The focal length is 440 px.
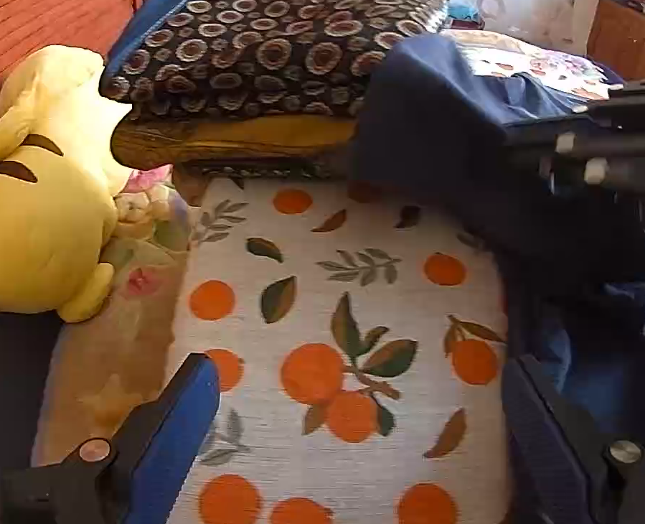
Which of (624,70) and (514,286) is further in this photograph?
(624,70)

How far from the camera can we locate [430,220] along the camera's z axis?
8.96 inches

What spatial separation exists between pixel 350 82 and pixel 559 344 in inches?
5.80

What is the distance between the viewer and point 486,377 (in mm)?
164

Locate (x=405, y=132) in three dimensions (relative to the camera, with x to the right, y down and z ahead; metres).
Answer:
(0.033, -0.053, 0.174)

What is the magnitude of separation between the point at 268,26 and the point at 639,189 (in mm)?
206

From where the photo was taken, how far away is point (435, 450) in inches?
5.66

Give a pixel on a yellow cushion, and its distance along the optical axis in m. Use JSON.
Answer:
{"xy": [234, 141], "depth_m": 0.213}

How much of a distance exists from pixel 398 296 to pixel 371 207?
2.35 inches

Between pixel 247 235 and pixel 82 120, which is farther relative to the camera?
pixel 82 120

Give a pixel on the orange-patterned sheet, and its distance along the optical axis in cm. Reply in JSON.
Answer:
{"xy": [328, 413], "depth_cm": 15.4}

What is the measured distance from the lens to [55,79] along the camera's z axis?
42.1 cm

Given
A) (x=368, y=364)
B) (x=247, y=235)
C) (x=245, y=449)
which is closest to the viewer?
(x=245, y=449)

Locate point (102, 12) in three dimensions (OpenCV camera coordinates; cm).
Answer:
(-51.3, -55.6, 80.4)

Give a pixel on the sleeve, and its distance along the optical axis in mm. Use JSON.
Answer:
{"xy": [428, 105], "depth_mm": 167}

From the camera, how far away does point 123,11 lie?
0.91 m

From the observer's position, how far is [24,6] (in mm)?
520

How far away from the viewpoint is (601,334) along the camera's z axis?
17.4 centimetres

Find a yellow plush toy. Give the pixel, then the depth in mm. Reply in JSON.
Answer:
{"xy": [34, 191], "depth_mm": 373}

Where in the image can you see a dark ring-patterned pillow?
[278, 33]

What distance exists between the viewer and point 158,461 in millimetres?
80

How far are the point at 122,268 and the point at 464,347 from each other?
45.0cm
